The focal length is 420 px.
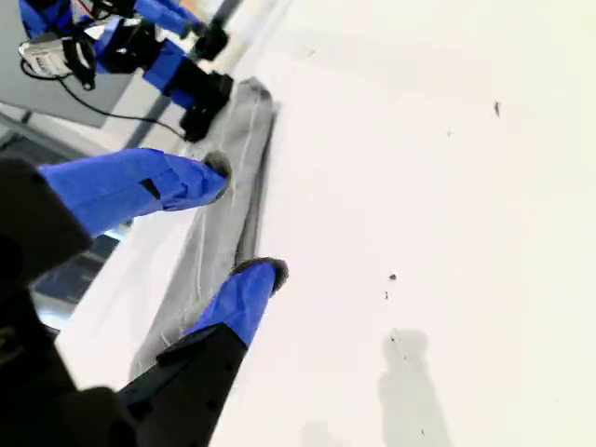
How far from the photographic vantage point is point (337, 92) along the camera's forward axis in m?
0.310

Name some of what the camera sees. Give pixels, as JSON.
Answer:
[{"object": "towel", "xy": [247, 130]}]

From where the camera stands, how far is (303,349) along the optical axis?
0.211 m

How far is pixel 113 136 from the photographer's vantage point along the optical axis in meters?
2.001

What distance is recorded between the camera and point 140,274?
506mm

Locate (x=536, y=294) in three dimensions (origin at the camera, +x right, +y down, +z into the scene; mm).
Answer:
(76, 23, 136)

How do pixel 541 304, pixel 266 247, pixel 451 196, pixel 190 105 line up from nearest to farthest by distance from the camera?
pixel 541 304, pixel 451 196, pixel 266 247, pixel 190 105

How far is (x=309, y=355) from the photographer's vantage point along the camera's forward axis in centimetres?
20.6

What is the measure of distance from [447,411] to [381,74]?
20.5cm

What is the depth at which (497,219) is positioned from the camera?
0.159m

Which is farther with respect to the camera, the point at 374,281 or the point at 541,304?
the point at 374,281

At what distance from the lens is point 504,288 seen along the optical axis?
0.478ft

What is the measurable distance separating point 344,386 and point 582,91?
148 millimetres

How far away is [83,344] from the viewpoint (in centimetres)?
56.9

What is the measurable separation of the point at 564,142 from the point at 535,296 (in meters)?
0.058

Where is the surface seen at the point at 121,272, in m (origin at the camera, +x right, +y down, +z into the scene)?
(-0.249, 0.068, 0.585)

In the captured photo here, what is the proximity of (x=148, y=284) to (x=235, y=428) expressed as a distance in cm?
27.6

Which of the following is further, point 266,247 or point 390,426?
point 266,247
